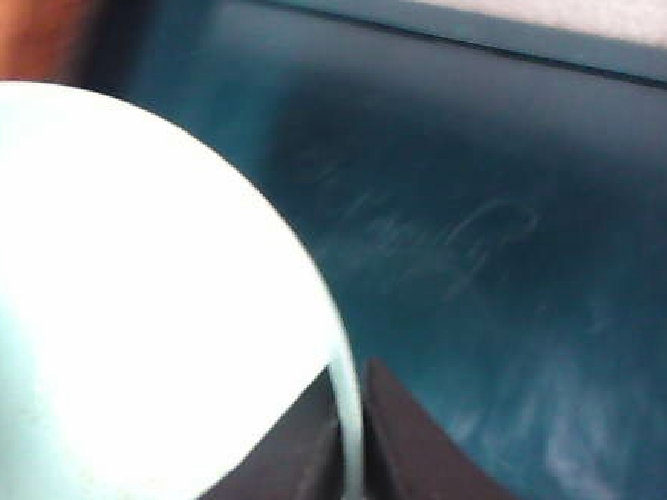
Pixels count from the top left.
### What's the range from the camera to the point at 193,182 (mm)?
133 mm, roughly.

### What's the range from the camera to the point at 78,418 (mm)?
164 mm, roughly.

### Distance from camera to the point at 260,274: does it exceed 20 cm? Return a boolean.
False

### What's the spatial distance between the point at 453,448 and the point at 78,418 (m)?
About 0.11 m.

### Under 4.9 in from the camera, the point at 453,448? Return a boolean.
True

